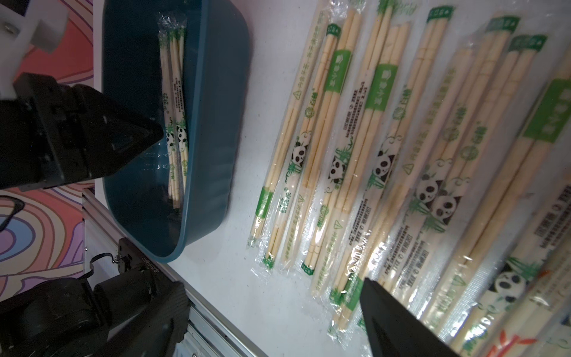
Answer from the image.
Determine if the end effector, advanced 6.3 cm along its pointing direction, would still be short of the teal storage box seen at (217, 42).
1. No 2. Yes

2. Yes

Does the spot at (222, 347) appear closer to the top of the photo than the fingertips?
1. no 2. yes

1. no

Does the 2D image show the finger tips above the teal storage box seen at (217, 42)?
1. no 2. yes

1. no

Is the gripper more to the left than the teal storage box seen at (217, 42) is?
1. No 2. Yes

1. No

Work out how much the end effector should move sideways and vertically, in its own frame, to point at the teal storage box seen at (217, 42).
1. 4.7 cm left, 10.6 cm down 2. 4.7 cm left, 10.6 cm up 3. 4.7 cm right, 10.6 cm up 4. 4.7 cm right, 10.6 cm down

2. 4.7 cm left, 10.6 cm up

